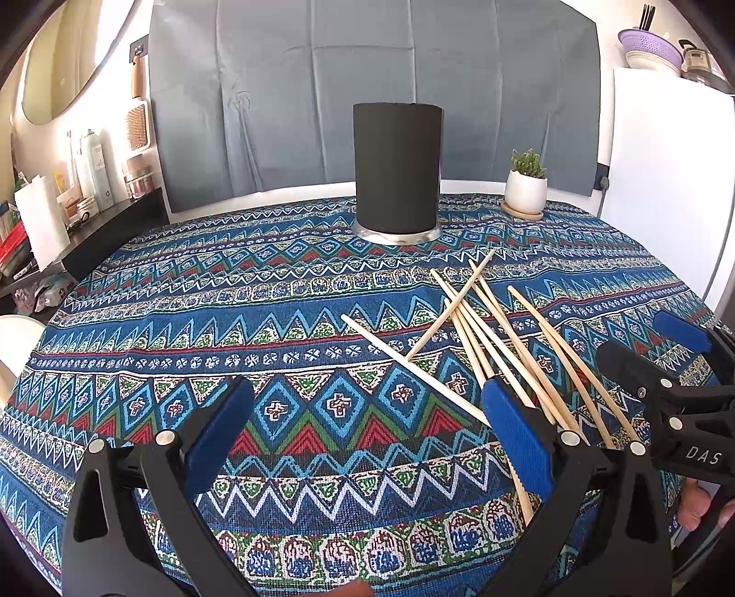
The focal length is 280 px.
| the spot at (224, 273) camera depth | 0.283 m. |
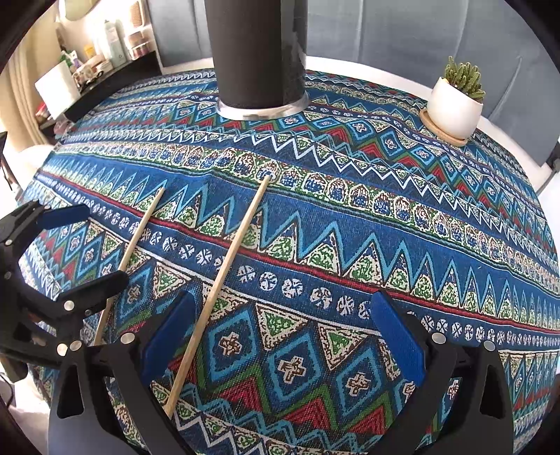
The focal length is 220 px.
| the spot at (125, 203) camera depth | 0.157 m. |
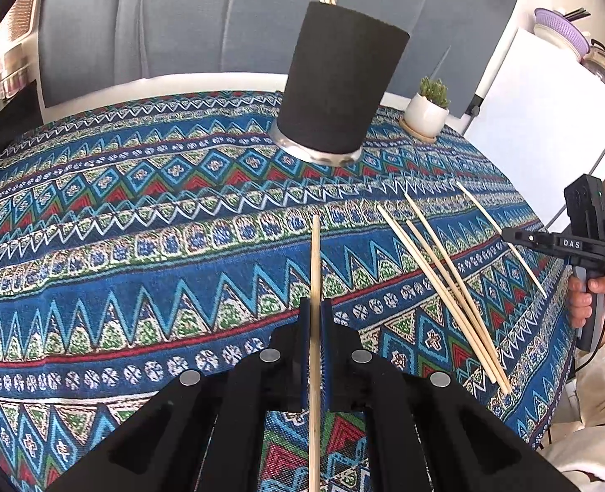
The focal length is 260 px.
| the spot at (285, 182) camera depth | 0.227 m. |
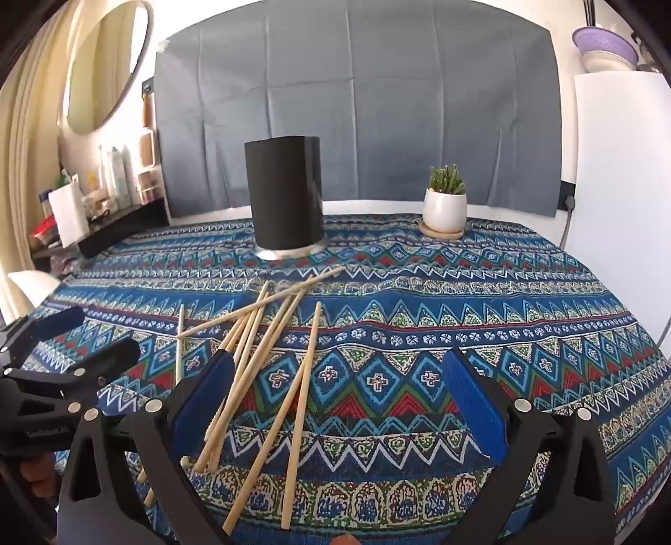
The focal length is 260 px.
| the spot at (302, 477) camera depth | 0.107 m. |
